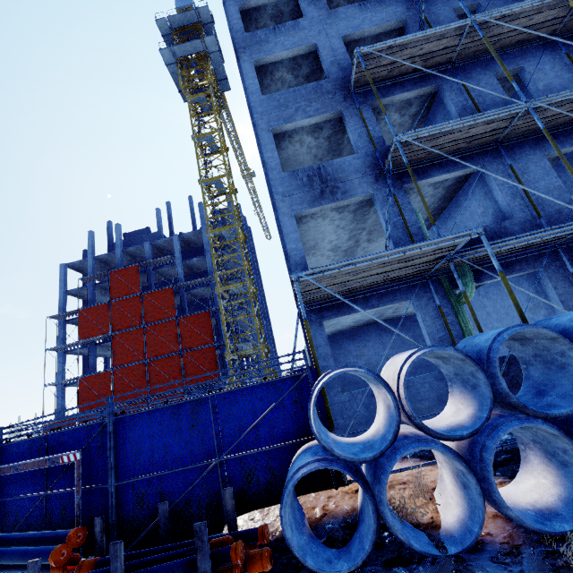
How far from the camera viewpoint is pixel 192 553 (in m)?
3.78

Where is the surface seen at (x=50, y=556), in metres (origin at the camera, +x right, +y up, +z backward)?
(-3.65, -4.18, -4.43)

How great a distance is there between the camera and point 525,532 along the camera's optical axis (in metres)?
3.32

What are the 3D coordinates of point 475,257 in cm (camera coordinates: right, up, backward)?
(544, 84, -823)

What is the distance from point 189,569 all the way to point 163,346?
3133 centimetres

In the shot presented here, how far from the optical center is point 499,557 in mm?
3076

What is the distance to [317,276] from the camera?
6.07 meters

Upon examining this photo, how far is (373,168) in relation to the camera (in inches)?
411

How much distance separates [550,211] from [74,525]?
1492 centimetres

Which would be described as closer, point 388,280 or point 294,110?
point 388,280

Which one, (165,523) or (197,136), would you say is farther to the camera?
(197,136)

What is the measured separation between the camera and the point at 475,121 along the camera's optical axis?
853 centimetres

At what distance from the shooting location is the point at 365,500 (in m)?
3.98

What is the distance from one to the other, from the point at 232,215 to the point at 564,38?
1285 inches

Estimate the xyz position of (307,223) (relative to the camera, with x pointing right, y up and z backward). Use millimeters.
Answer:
(887, 2661, -12078)

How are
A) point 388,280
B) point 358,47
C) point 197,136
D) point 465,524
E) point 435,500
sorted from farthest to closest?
point 197,136
point 358,47
point 388,280
point 435,500
point 465,524

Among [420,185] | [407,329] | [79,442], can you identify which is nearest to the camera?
[79,442]

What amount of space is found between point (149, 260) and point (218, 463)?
37.2 m

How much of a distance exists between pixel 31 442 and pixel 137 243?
41.8 m

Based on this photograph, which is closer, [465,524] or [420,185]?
[465,524]

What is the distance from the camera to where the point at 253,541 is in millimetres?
3955

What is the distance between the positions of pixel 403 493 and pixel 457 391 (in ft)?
5.91

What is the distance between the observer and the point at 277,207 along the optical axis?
34.0 feet
